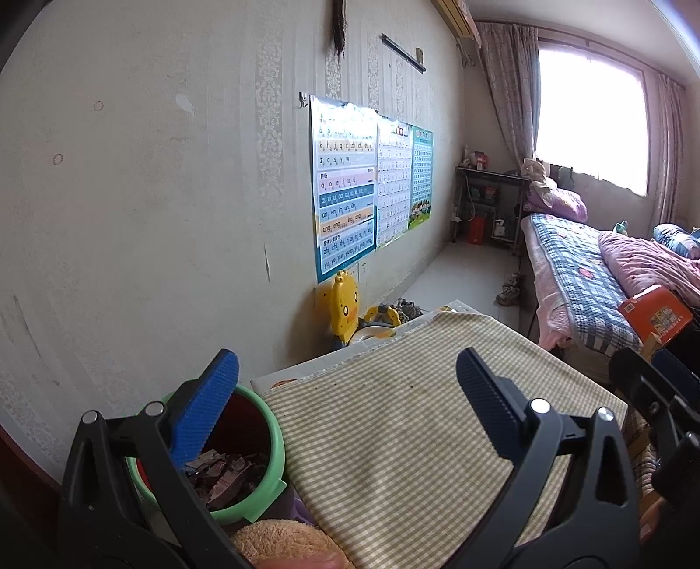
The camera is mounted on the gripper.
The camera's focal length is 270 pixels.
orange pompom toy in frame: No
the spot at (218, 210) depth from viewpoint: 51.3 cm
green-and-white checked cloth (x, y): (421, 419)
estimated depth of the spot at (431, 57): 127.3 cm
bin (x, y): (262, 442)
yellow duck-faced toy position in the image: (342, 306)
